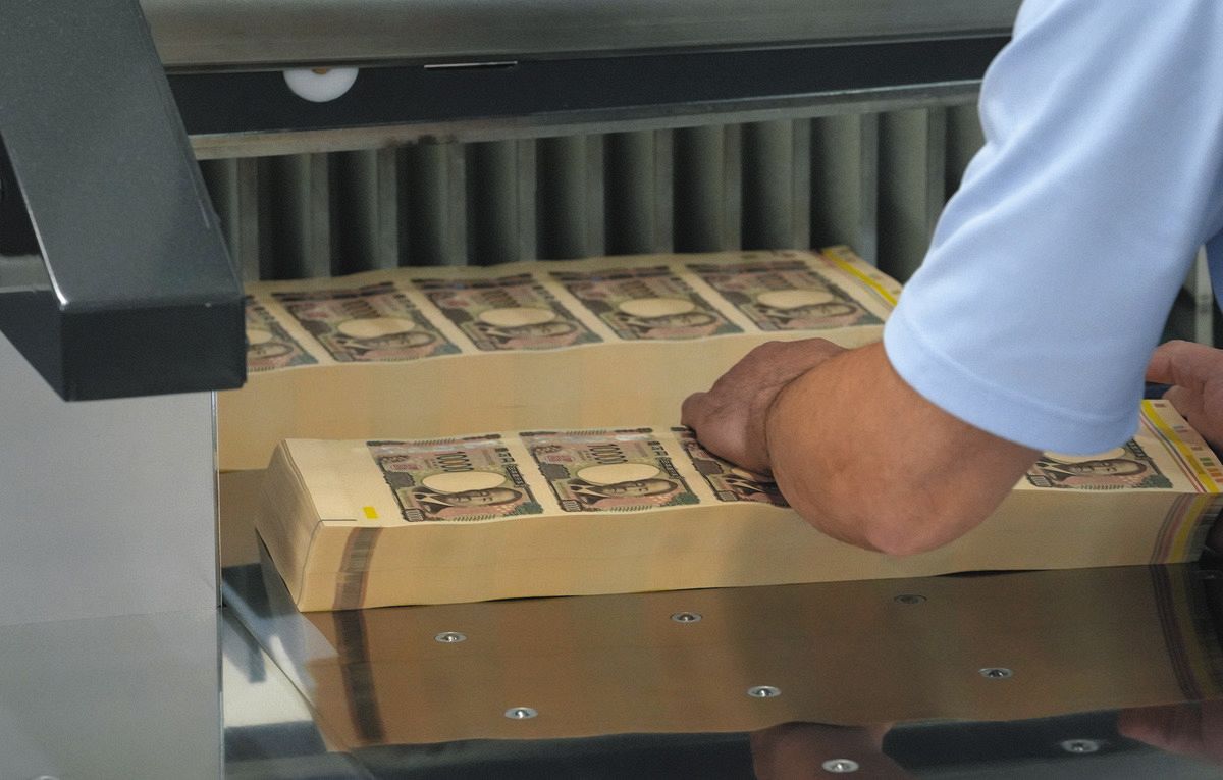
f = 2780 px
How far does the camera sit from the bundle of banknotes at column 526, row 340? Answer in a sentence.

Seen from the camera, the bundle of banknotes at column 526, row 340 lies at a depth of 147.2cm.

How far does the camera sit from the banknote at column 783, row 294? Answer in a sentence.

Seen from the camera, the banknote at column 783, row 294 lies at a depth of 155.4cm.

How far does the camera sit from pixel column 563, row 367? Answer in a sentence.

Seen from the camera, pixel column 563, row 367 lies at a depth of 144.9cm.

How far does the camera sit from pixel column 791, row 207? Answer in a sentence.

Seen from the camera, pixel column 791, row 207 lies at a depth of 165.3cm.

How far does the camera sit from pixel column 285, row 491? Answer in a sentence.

Seen from the camera, pixel column 285, row 491 lies at a depth of 128.1cm.

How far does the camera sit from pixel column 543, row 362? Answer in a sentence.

Seen from the camera, pixel column 543, row 362 lies at a depth of 144.6cm.

